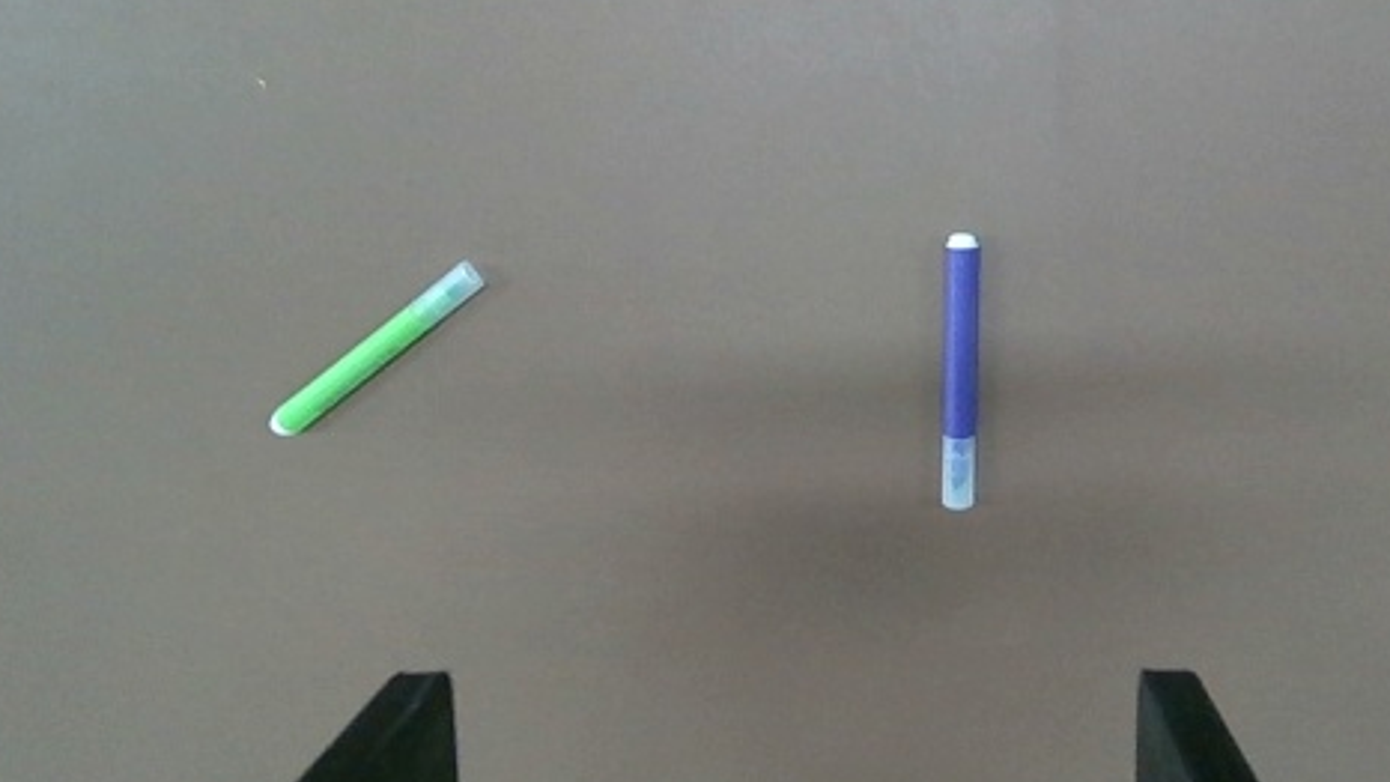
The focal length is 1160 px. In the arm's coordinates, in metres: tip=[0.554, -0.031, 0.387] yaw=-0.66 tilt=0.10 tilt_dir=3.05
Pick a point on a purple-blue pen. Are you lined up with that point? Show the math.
Purple-blue pen: at (964, 255)
Spot straight below the gripper: (919, 273)
Gap right in the picture ≈ 0.022 m
Gap up in the picture ≈ 0.009 m
Picture right, in the arm's axes = (cos(yaw), sin(yaw)) = (cos(-0.66), sin(-0.66)) = (0.790, -0.613)
Picture up, in the arm's axes = (-sin(yaw), cos(yaw)) = (0.613, 0.790)
Move = gap right · picture right + gap up · picture up = 0.022 · (0.790, -0.613) + 0.009 · (0.613, 0.790) = (0.023, -0.006) m
Target = tip + move = (0.554, -0.031) + (0.023, -0.006) = (0.577, -0.037) m
Length of the move = √(0.023² + (-0.006)²) = 0.024 m
Lined up (within 0.02 m)? 0.024 ≥ 0.02, so no
